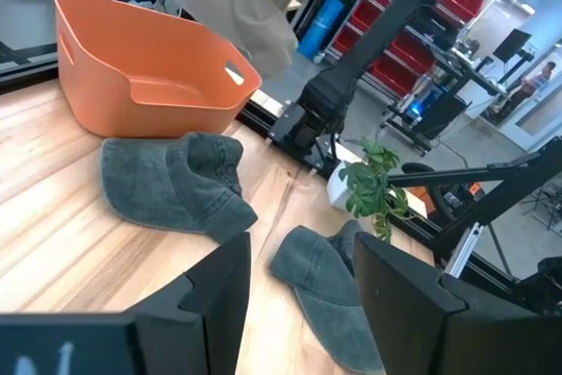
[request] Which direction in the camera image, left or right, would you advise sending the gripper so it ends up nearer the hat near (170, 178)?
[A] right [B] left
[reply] [B]
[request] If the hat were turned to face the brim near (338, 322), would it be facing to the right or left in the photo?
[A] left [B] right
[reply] [B]
